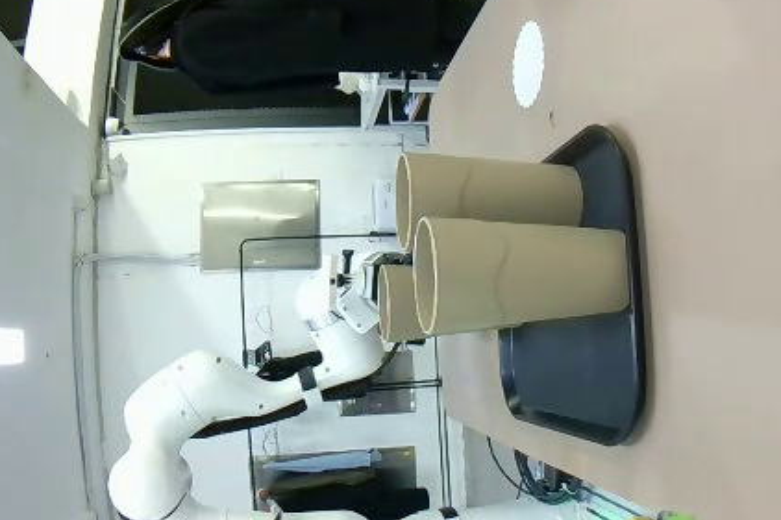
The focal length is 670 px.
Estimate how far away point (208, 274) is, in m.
4.119
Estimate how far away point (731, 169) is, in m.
0.373
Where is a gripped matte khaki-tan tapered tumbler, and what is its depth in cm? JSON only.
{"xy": [485, 276], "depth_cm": 45.7}
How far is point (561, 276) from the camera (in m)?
0.475
